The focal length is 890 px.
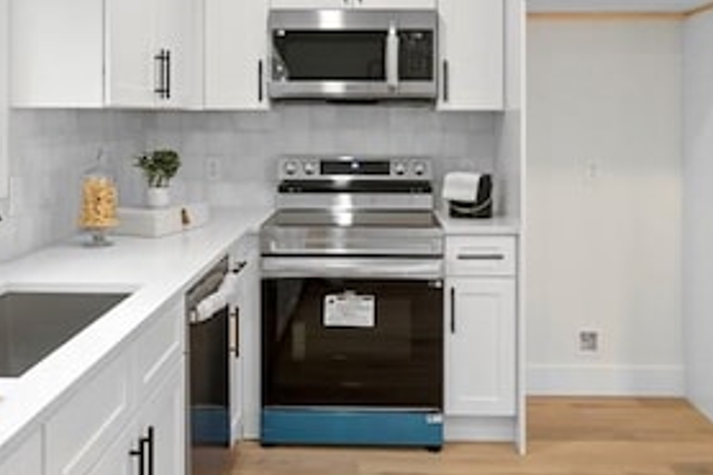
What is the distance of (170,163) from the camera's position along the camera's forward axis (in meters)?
3.69

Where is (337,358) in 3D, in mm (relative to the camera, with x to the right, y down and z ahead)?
(-79, 481, 3693)

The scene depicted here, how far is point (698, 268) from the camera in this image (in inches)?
164

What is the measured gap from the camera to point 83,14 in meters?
2.76

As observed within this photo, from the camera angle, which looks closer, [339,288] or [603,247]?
[339,288]

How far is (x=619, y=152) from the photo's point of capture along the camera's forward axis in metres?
4.37

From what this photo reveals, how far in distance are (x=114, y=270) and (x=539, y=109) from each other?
2.50 metres

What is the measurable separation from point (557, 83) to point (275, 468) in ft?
7.39

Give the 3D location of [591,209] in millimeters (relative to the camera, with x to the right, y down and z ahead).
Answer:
(1156, -147, 4420)

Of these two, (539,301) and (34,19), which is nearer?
(34,19)

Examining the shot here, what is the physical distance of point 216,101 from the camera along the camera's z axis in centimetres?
403

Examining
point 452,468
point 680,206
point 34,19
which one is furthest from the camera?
point 680,206

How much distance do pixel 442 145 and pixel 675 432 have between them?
1644mm

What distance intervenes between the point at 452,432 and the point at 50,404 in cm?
267

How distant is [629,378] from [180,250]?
8.13 feet

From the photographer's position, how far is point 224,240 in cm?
327

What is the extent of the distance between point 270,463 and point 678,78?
2.62m

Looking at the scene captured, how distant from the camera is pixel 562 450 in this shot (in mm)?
3756

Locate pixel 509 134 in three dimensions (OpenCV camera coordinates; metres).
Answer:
(0.68, -0.46, 3.95)

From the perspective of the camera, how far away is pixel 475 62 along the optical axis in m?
3.95

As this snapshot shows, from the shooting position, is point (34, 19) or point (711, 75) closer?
point (34, 19)

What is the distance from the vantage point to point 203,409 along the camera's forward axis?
2726 millimetres

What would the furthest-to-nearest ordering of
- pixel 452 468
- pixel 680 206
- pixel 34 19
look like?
pixel 680 206 > pixel 452 468 > pixel 34 19
